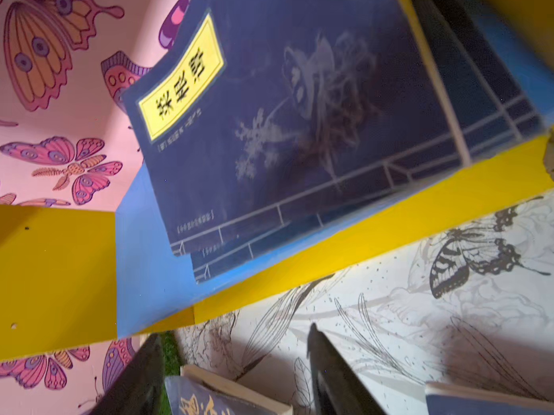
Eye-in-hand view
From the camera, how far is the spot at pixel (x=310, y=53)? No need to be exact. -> 11 centimetres
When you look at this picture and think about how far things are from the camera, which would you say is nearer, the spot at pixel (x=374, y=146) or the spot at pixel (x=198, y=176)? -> the spot at pixel (x=374, y=146)
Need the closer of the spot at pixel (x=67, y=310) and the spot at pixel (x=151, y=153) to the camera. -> the spot at pixel (x=151, y=153)
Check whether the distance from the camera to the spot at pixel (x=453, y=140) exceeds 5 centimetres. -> yes
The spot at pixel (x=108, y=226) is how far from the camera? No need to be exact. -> 43 centimetres
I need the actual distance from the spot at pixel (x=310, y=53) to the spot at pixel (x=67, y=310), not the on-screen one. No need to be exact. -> 44 centimetres
